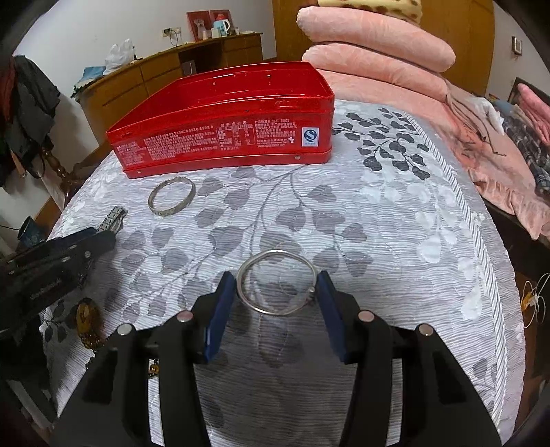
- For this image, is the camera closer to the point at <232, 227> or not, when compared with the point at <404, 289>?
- no
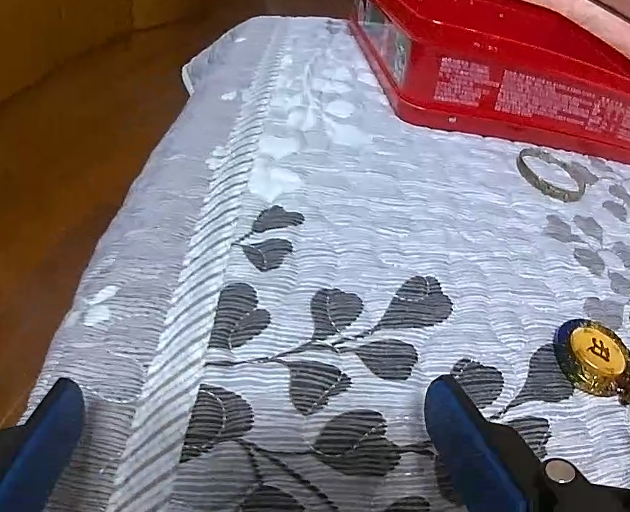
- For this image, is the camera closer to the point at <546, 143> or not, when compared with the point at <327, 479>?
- no
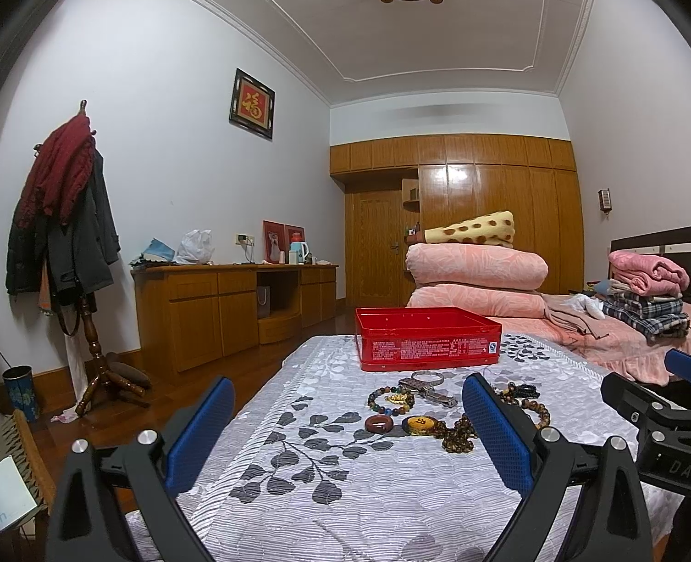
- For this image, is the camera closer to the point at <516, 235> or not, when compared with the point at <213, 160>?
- no
